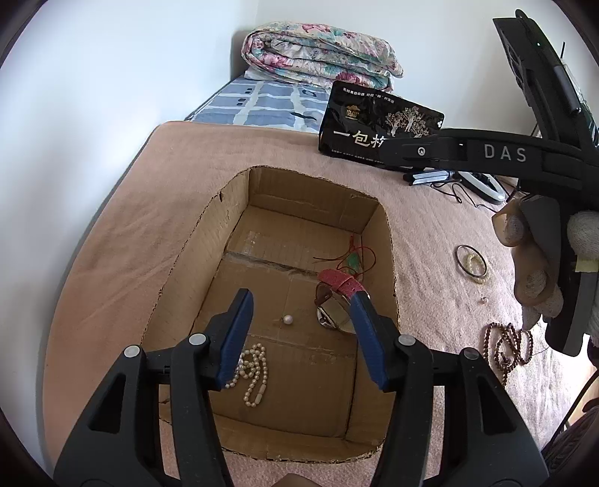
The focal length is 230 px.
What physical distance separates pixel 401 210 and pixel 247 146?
0.298 meters

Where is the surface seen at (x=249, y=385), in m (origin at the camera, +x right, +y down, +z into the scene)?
(-0.042, 0.122, 0.158)

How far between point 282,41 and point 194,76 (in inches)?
19.04

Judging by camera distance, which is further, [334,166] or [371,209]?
[334,166]

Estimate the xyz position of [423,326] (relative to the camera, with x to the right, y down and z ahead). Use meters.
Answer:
(0.143, 0.104, 0.225)

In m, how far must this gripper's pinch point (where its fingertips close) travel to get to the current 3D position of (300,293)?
0.100

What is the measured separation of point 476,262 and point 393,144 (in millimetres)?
315

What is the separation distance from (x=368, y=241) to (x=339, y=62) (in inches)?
37.49

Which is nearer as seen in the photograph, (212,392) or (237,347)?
(237,347)

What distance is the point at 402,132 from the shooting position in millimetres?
383

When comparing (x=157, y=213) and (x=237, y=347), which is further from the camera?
(x=157, y=213)

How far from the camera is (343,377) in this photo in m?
0.177

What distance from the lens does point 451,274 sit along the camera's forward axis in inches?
11.33

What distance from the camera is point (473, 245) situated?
339 millimetres

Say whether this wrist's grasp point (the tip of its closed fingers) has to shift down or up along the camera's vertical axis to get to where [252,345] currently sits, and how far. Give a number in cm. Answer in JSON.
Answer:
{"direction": "down", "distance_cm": 6.1}

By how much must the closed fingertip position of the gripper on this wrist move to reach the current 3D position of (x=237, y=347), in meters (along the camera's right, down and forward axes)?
(-0.025, 0.010, -0.048)

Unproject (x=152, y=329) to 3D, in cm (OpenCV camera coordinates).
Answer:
(-10.3, 6.4, 12.7)

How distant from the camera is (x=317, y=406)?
0.514 ft

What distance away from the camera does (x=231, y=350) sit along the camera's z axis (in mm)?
77

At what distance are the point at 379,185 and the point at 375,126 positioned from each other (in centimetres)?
11.4

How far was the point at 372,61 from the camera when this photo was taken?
78.1 centimetres

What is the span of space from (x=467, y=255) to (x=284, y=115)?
0.542 meters

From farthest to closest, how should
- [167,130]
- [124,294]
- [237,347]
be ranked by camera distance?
[167,130], [124,294], [237,347]

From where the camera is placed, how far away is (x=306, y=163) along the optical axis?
398mm

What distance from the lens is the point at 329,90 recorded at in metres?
0.885

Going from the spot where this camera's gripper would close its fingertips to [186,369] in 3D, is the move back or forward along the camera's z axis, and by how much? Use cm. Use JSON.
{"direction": "back", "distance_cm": 7.3}

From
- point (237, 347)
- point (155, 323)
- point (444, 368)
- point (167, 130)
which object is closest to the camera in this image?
point (444, 368)
